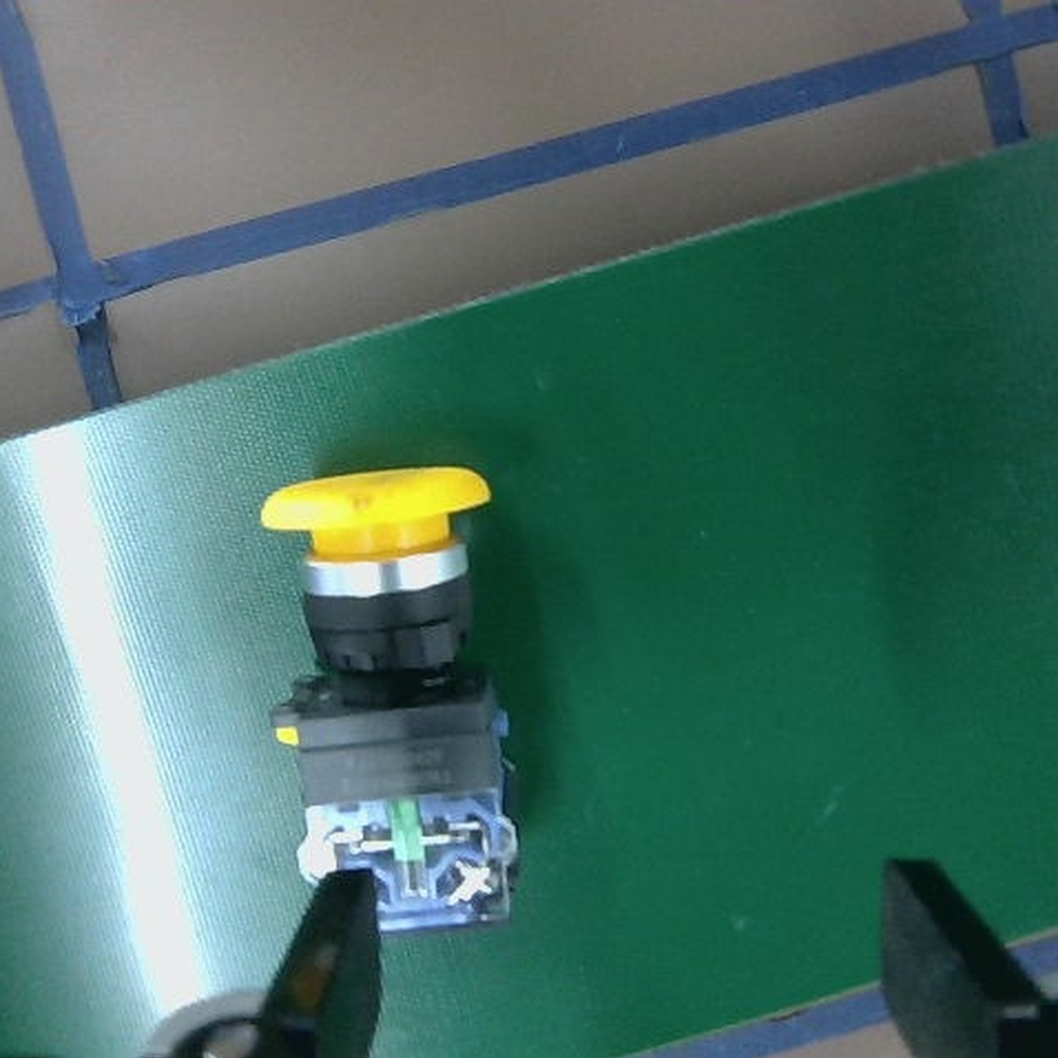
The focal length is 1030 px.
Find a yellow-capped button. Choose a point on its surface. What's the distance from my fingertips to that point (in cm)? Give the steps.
Where the fingertips would meet: at (624, 901), depth ~ 16.0 cm
Yellow-capped button: at (364, 514), depth ~ 17.8 cm
Forward = object depth - fingertip depth = 17.8 - 16.0 = 1.8 cm
Right of the fingertips ~ -4.4 cm
Down from the fingertips ~ -6.1 cm
Total distance = sqrt(forward**2 + right**2 + down**2) = sqrt(1.8**2 + (-4.4)**2 + (-6.1)**2) = 7.7 cm
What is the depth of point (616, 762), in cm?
20.2
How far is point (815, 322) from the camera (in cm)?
20.0
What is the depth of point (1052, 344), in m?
0.201
